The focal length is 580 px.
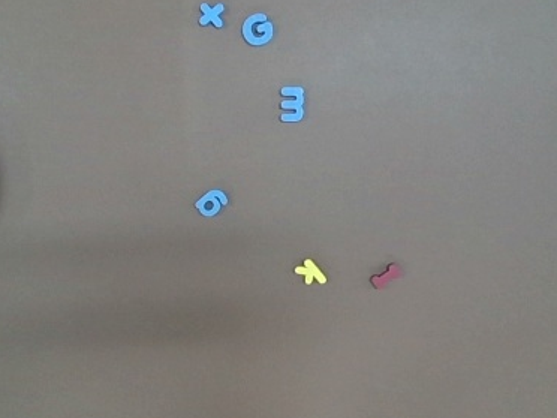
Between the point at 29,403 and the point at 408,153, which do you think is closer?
the point at 408,153

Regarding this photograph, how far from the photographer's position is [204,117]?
0.64 m

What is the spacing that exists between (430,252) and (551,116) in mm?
196

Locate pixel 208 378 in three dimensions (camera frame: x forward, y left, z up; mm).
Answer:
(678, 82, -200)

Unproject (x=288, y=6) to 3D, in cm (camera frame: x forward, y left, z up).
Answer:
(61.8, -1.0, 21.4)

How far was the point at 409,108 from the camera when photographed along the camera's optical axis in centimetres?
63.0

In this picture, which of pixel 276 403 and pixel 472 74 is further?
pixel 276 403

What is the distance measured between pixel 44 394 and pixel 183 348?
18.1 cm

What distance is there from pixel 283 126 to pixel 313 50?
3.41 inches

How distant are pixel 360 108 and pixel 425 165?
96 millimetres

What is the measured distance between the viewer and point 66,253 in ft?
2.16

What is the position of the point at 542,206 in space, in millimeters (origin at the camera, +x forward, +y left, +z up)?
(642, -293, 3)

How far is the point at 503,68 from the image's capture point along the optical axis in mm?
623

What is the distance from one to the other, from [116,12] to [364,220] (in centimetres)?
35.0

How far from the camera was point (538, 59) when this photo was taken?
2.035 ft

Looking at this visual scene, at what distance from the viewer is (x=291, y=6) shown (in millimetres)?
618

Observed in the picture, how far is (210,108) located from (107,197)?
153 mm

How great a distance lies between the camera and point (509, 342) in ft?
2.18

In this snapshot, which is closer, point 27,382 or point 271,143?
point 271,143

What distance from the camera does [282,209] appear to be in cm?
64.7

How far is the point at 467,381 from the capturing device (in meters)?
0.67
